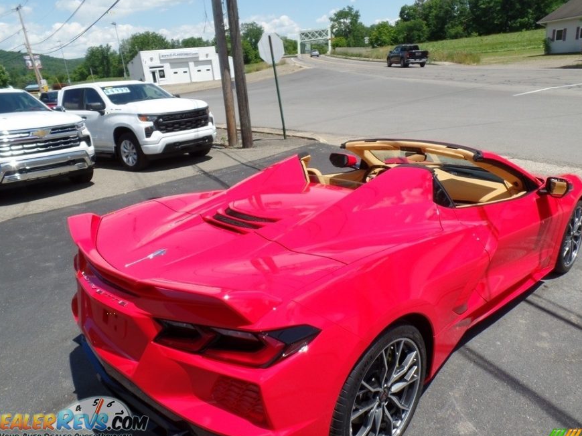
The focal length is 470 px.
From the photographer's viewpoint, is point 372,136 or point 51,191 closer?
point 51,191

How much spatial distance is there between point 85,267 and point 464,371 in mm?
2359

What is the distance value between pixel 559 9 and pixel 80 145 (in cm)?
5645

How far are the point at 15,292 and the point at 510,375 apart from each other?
4.25 m

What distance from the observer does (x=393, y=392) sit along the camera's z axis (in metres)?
2.32

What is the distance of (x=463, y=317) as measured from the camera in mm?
2762

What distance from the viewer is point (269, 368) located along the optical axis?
1795 millimetres

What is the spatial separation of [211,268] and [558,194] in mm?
2647

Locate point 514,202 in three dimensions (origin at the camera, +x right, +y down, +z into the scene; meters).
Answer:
(1.51, -0.10, 3.20)

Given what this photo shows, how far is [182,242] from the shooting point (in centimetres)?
257

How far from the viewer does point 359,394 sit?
2.15 metres

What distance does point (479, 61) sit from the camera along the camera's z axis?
41.6m

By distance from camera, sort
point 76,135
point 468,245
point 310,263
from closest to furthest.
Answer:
point 310,263
point 468,245
point 76,135

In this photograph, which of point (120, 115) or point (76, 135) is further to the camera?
point (120, 115)

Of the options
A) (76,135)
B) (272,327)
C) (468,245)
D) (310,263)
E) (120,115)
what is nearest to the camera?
(272,327)

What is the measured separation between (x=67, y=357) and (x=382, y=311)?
95.2 inches

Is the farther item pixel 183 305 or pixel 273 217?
pixel 273 217

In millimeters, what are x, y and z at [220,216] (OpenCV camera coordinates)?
(-437, -10, 2922)

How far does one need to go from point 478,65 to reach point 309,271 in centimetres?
4179

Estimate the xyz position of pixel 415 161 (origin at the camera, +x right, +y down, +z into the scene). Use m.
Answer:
(0.98, -0.44, 3.70)

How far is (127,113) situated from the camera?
9.98m

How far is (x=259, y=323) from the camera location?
5.97 feet

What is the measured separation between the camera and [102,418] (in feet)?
8.89
